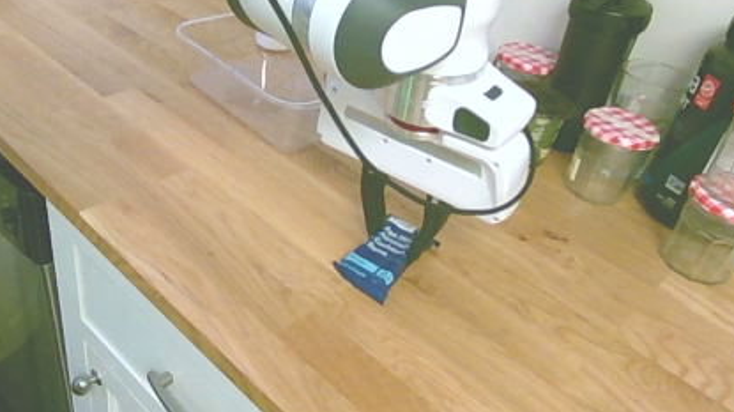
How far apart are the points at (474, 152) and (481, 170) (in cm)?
2.1
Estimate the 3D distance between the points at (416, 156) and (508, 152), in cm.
8.5
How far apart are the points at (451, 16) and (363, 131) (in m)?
0.181
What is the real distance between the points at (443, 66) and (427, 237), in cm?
18.5
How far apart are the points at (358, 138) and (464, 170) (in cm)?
10.8
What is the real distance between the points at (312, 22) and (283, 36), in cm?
4.4
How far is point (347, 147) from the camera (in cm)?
65.2
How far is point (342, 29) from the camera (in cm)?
44.0
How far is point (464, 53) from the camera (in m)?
0.521
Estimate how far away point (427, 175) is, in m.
0.604
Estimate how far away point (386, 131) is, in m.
0.615
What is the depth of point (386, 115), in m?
0.597
